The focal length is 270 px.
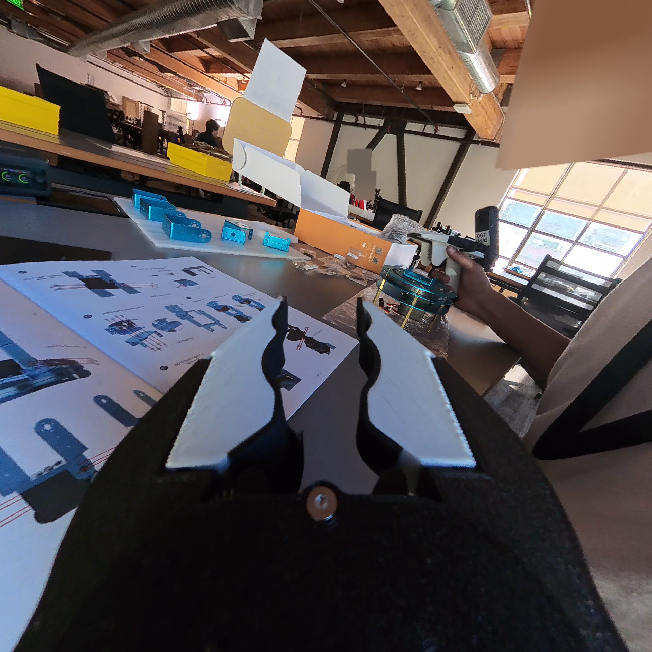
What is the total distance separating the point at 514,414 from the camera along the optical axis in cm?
186.8

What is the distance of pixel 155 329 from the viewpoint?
0.23m

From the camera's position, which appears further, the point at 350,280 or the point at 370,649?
the point at 350,280

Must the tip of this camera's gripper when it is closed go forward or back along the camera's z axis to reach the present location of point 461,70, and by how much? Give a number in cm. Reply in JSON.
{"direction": "forward", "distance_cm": 367.4}

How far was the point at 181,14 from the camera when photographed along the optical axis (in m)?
4.11

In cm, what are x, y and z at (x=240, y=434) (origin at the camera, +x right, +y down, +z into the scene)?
(-2.1, 2.7, 6.8)

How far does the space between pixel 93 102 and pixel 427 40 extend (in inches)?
143.34

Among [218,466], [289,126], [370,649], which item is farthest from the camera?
[289,126]

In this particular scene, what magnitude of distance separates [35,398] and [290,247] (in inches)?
22.66

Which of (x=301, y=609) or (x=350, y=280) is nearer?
(x=301, y=609)

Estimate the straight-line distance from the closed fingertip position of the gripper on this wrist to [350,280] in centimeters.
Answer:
44.2

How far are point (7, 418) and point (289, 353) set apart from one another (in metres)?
0.18

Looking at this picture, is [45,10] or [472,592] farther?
[45,10]

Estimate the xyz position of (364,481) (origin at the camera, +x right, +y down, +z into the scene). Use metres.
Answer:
(0.025, 0.099, 0.174)

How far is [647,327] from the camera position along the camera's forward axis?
0.21 meters

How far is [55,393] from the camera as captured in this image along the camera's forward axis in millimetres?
140

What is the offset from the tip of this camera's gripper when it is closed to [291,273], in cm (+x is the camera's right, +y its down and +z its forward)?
(-6.4, -8.3, 35.1)

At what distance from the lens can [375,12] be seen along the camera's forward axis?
4014 mm

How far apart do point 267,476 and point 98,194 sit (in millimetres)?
686

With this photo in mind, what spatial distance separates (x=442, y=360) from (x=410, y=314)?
0.32 meters

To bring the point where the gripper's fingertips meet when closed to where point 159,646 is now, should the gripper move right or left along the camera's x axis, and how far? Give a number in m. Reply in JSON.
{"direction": "left", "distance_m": 0.022}

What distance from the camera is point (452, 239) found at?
520 mm

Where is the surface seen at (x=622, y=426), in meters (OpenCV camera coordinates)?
(0.210, 0.071, 0.194)

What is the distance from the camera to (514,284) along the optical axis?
226.8 centimetres

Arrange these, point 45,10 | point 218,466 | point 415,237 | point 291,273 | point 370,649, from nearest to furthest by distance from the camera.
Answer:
point 370,649 < point 218,466 < point 291,273 < point 415,237 < point 45,10

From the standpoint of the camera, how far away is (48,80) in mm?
1481

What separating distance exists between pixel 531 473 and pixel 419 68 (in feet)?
22.11
